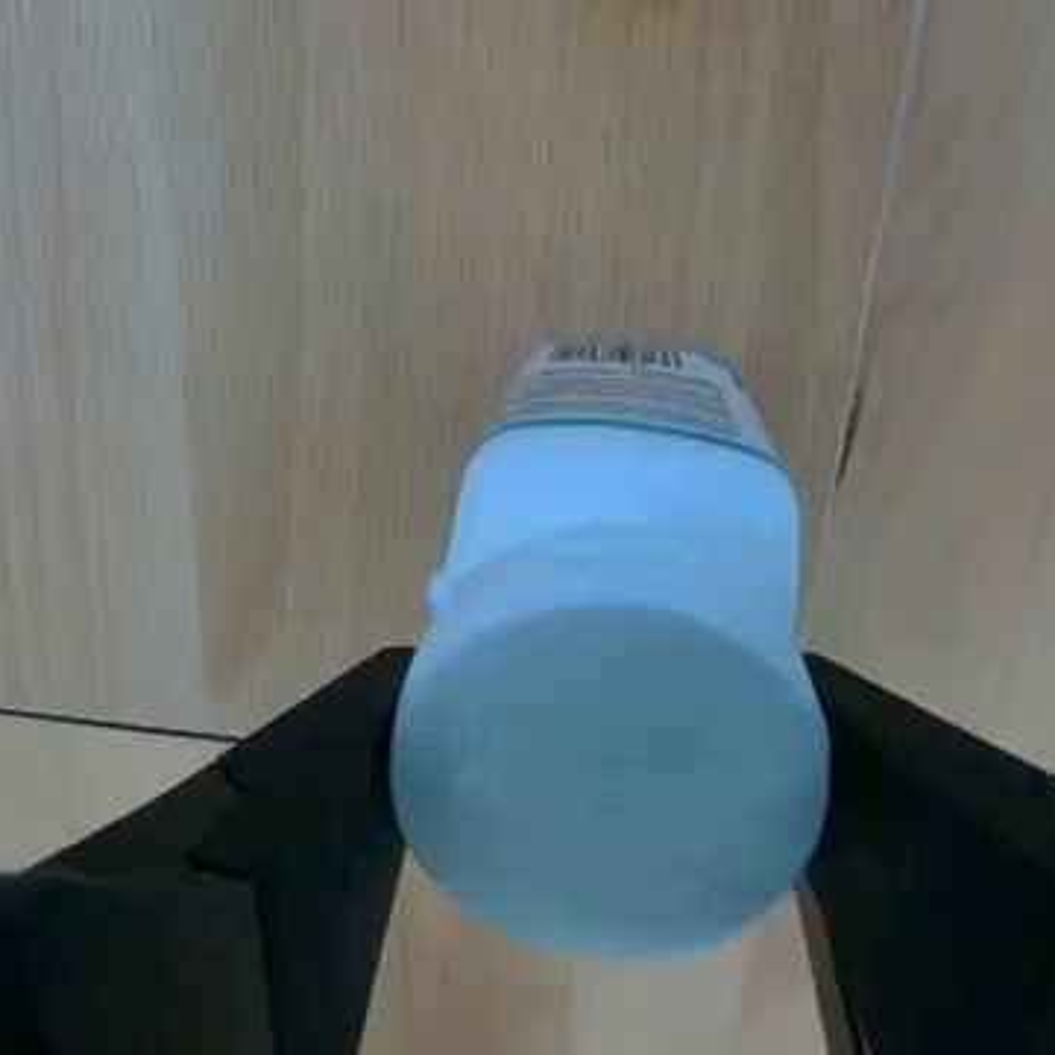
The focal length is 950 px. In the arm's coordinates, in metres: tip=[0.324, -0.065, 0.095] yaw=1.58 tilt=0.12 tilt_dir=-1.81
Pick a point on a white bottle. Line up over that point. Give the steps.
White bottle: pixel (613, 690)
Going straight down, the gripper lands at: (602, 702)
Error right in the image ≈ 0.002 m
Error up in the image ≈ 0.016 m
Image right, in the arm's axes = (cos(yaw), sin(yaw)) = (cos(1.58), sin(1.58)) = (-0.009, 1.000)
Image up, in the arm's axes = (-sin(yaw), cos(yaw)) = (-1.000, -0.009)
Move = error right × image right + error up × image up = 0.002 × (-0.009, 1.000) + 0.016 × (-1.000, -0.009) = (-0.016, 0.002) m
New position = tip + move = (0.324, -0.065) + (-0.016, 0.002) = (0.308, -0.063) m
Length of the move = √((-0.016)² + 0.002²) = 0.016 m
Already lined up (within 0.02 m)? 0.016 < 0.02, so yes
